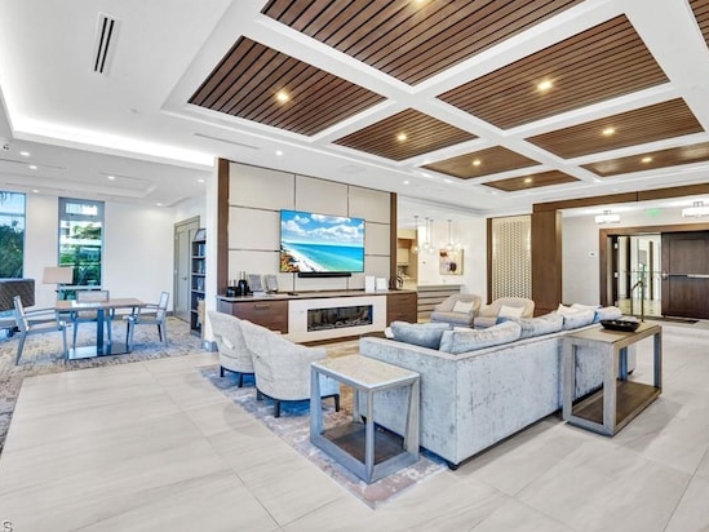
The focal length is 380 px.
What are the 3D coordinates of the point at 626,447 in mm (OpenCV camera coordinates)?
(2058, 1376, 2977)

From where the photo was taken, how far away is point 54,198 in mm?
8256

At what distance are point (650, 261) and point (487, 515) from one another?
11.0 meters

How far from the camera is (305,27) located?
9.12 feet

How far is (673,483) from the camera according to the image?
250 cm

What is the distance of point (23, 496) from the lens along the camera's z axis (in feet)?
7.04

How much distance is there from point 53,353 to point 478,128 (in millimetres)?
6852

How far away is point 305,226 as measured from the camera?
6683 mm

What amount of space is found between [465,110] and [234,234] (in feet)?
12.3

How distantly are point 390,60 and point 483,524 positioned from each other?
3354mm

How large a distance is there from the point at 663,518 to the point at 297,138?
4938mm

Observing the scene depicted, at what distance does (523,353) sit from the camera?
10.2 feet

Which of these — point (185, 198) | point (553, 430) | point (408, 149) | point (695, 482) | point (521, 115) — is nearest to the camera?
point (695, 482)

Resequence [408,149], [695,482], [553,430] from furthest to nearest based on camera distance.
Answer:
1. [408,149]
2. [553,430]
3. [695,482]

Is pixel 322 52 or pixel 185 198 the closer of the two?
pixel 322 52

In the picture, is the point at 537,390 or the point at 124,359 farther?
the point at 124,359

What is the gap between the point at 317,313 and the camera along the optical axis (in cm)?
648

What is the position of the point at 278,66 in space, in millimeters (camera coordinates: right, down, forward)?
(-673, -1746, 3283)

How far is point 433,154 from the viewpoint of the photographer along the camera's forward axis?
19.1ft

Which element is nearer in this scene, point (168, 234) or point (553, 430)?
point (553, 430)

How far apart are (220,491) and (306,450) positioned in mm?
699

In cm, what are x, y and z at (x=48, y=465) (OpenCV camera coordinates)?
(-210, 137, 248)

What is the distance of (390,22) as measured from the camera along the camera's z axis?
108 inches
